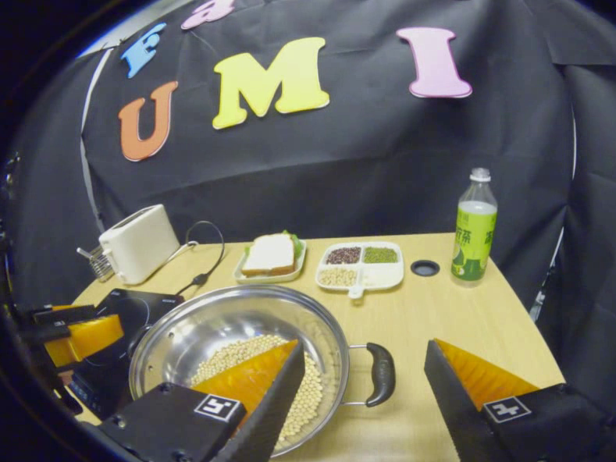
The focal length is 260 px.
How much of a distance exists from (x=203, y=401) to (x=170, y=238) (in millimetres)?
759

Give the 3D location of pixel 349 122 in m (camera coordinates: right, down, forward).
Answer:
(0.096, -0.337, 0.620)

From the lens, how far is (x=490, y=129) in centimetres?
49.8

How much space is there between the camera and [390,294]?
1.264 ft

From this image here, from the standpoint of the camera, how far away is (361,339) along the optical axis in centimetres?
31.1

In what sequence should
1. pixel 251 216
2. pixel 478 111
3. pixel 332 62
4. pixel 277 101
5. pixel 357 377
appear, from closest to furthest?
1. pixel 357 377
2. pixel 478 111
3. pixel 332 62
4. pixel 277 101
5. pixel 251 216

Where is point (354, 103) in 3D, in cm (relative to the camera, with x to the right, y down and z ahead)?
(10.5, -39.4, 59.4)

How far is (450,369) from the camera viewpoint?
0.086 metres

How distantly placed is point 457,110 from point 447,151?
0.454 ft

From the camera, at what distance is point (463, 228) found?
31.7 cm

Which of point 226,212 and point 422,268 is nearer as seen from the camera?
point 422,268

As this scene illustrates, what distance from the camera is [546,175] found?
464mm

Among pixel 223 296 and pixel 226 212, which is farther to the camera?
pixel 226 212

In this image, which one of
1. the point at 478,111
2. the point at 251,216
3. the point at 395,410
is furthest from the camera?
the point at 251,216

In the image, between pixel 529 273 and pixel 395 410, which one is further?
pixel 529 273

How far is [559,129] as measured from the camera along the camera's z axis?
0.384 meters

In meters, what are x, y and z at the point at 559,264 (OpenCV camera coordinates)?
(0.796, 0.105, 0.499)

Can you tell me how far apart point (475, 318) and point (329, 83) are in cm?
71.3

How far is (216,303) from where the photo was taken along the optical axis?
0.336 metres

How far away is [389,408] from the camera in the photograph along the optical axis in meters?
0.196

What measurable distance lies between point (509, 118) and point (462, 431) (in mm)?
772

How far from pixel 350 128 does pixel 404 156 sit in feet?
0.559

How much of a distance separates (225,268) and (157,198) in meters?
0.528
